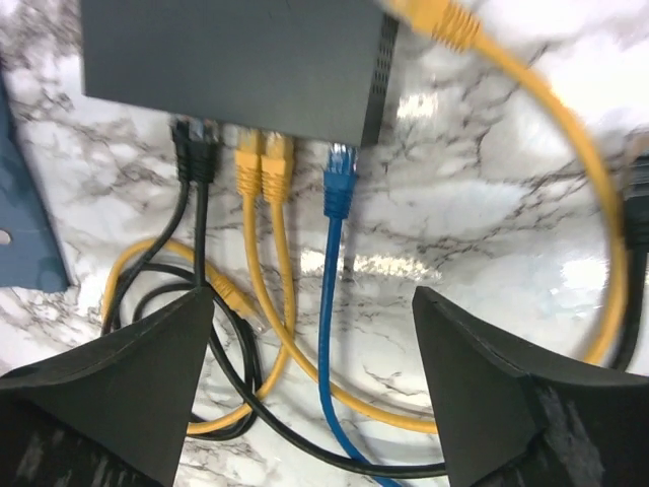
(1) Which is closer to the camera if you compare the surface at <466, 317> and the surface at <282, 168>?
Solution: surface at <466, 317>
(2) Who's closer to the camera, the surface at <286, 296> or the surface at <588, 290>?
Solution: surface at <588, 290>
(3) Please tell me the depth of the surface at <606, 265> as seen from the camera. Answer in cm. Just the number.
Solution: 15.9
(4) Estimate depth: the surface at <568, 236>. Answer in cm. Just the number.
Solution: 16.2
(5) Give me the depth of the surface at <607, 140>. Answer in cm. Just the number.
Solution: 14.8
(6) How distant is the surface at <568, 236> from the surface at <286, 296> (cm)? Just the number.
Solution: 13.8
